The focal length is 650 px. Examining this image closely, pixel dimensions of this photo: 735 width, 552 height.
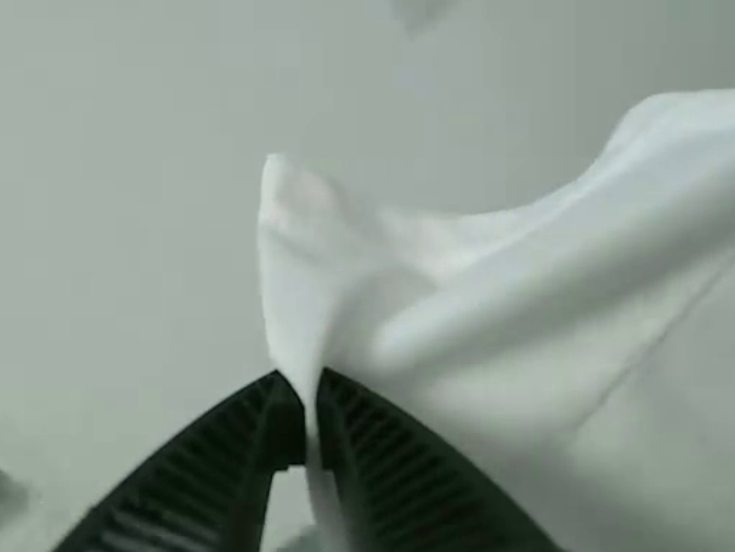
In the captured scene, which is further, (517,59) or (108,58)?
(517,59)

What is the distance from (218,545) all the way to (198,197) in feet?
1.718

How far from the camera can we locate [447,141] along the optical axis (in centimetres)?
63.8

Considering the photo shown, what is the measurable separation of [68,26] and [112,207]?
0.504 ft

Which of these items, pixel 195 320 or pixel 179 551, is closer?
pixel 179 551

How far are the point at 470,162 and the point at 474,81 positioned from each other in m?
0.078

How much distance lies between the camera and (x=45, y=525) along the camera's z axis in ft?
2.005

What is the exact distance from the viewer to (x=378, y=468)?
102 millimetres

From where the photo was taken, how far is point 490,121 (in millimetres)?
641

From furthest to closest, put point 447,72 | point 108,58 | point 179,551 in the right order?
point 447,72 → point 108,58 → point 179,551

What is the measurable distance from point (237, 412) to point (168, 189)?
49.5 cm

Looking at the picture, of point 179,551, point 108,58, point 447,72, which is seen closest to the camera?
point 179,551

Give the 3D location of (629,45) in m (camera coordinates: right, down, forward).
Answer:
(0.255, -0.225, 0.643)

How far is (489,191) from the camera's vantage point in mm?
655

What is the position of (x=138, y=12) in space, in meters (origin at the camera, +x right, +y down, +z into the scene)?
(-0.196, -0.226, 0.548)

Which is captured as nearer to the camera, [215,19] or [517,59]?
[215,19]

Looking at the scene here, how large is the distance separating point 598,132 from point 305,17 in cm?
31.1

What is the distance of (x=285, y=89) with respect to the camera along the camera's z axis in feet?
1.943

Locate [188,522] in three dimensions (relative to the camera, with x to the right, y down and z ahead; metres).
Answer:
(-0.025, 0.034, 0.089)

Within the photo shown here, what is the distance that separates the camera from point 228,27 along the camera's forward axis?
1.873 ft

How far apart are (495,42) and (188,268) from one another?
360mm

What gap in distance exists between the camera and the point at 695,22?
0.648 meters

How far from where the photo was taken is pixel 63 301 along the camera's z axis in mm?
564
